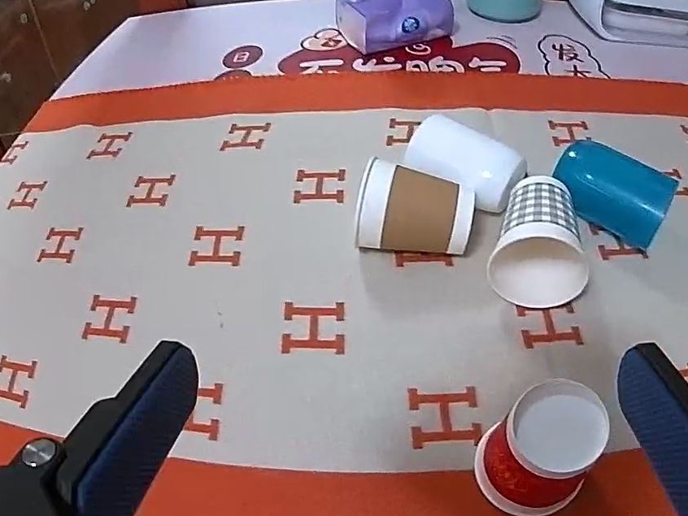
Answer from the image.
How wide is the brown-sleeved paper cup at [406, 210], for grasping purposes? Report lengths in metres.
0.061m.
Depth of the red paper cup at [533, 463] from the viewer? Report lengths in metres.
0.218m.
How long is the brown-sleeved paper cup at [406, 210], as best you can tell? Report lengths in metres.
0.086m.
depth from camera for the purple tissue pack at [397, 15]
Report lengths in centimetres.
62.1cm.
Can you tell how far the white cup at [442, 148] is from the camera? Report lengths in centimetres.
42.0cm.
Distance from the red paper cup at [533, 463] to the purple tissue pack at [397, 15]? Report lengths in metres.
0.555m.
